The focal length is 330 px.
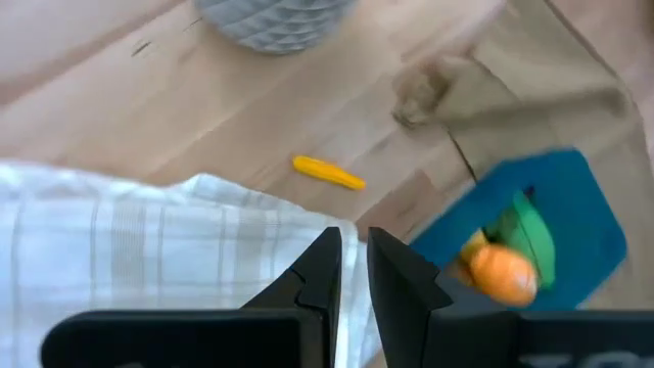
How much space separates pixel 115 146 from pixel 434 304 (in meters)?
0.256

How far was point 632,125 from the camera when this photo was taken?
385 millimetres

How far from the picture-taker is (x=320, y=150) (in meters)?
0.285

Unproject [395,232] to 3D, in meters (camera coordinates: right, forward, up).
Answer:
(0.063, 0.311, -0.043)

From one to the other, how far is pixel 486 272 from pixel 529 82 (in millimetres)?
207

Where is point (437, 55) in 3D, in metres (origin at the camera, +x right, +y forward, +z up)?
(0.103, 0.312, 0.125)

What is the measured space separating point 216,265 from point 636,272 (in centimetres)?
48.9

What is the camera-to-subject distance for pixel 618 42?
14.87 inches

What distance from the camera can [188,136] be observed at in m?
0.254

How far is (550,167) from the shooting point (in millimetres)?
297

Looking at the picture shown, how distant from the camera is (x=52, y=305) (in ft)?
0.679

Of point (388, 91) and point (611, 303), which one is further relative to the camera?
point (611, 303)

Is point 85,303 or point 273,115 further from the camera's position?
point 273,115

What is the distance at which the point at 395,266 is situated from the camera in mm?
77

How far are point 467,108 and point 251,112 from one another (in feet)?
0.648

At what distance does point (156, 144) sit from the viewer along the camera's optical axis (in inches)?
9.77
